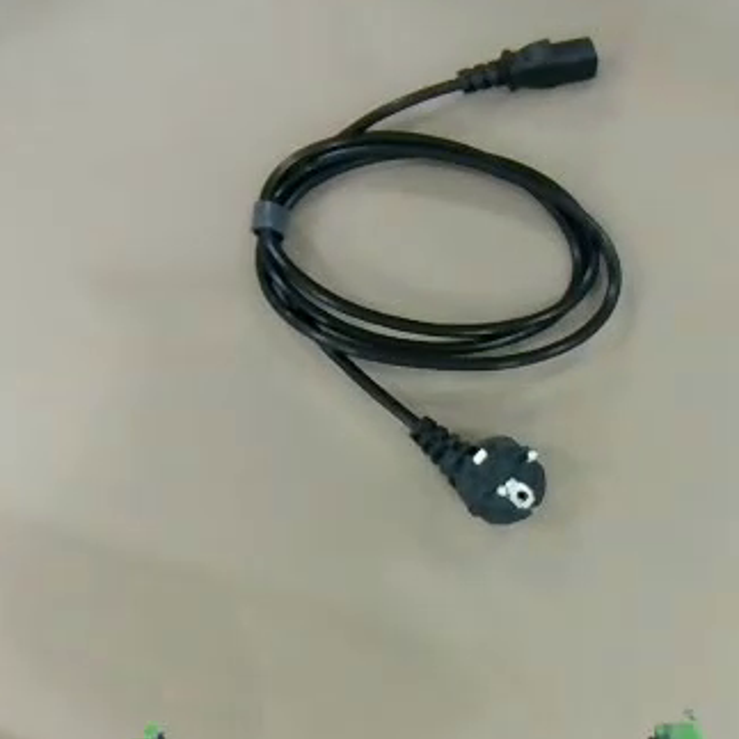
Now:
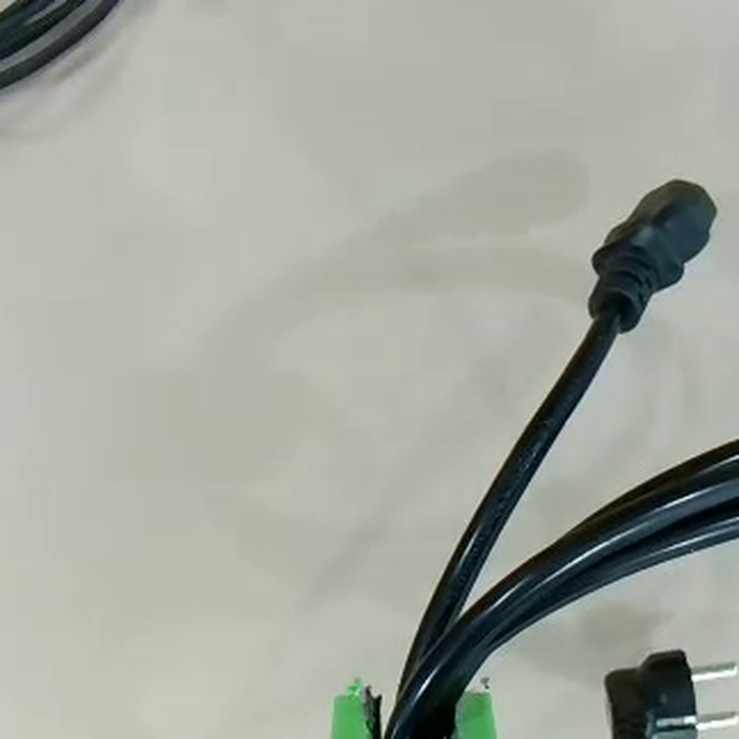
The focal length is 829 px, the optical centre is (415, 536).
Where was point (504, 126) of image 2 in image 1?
[523, 2]
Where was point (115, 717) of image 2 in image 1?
[152, 380]
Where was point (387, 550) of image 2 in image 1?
[397, 261]
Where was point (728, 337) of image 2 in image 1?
[675, 146]
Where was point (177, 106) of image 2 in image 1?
out of view
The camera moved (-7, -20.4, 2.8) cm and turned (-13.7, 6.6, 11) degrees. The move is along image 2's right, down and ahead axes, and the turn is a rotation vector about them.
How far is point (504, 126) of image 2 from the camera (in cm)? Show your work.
Same point in image 1: (523, 2)
Lens distortion: too large to triangulate
Depth: about 24.5 cm
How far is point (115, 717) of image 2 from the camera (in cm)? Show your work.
Same point in image 1: (152, 380)
Lens distortion: too large to triangulate
Depth: about 31.2 cm
